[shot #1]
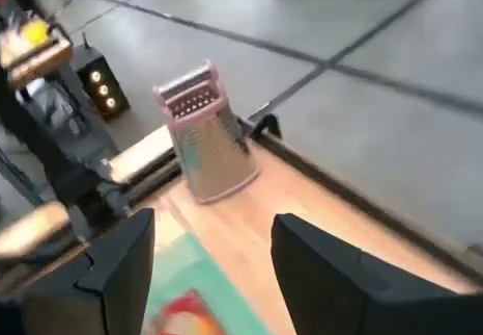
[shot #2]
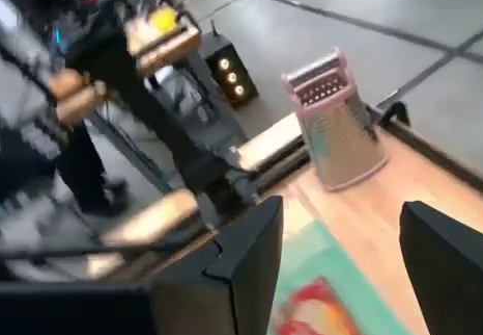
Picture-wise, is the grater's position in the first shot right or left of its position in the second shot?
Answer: left
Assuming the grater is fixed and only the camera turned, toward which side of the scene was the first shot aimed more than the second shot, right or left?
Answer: right
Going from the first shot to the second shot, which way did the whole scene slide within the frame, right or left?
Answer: right
